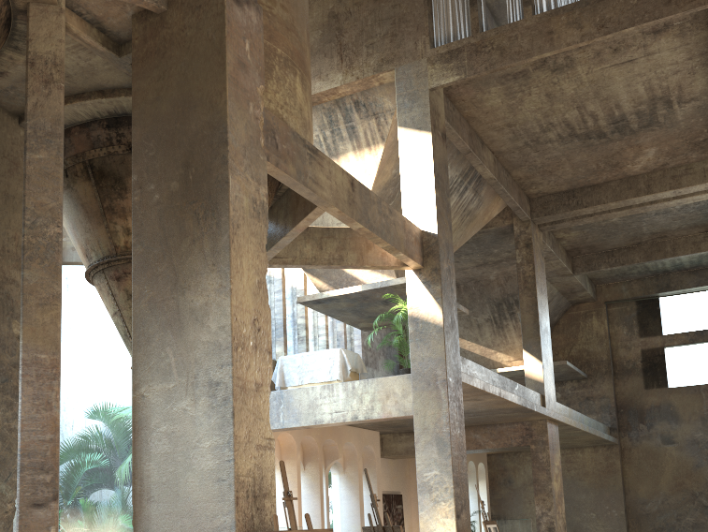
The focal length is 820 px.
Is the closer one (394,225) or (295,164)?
(295,164)

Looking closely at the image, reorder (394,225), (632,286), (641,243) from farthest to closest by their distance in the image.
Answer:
(632,286) > (641,243) > (394,225)

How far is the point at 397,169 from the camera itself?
16.7m

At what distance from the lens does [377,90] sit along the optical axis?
15.6 metres

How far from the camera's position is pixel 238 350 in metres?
6.83

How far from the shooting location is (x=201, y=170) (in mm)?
7369

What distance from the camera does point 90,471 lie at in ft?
166

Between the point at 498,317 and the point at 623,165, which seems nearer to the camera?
the point at 623,165

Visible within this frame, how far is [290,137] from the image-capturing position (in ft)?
33.8

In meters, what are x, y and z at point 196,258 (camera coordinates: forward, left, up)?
(7.15, 1.36, 0.06)

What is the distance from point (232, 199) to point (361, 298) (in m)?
10.1

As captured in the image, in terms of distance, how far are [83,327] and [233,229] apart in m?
50.7

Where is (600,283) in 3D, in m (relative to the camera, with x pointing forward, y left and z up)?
(28.77, -8.43, -0.64)

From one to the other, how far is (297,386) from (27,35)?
9.15 metres

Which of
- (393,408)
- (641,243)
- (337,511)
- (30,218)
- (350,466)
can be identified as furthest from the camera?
(337,511)

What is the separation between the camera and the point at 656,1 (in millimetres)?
13229

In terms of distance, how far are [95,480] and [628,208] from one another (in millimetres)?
40190

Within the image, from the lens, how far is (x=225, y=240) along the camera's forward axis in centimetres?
706

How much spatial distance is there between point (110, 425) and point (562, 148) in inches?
1622

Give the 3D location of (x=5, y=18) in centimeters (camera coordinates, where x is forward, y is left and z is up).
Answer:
(781, 320, 224)

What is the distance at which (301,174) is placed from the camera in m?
10.4

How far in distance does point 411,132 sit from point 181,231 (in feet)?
26.0

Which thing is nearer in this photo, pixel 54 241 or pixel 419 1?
pixel 54 241
